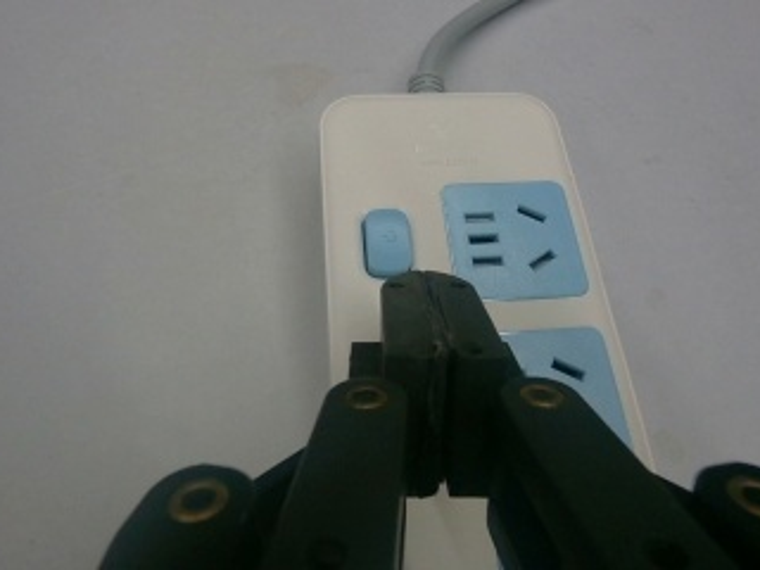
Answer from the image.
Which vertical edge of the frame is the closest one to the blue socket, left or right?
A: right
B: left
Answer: A
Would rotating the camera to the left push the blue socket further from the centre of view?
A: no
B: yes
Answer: B
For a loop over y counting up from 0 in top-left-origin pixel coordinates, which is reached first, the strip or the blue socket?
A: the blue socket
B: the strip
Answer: B
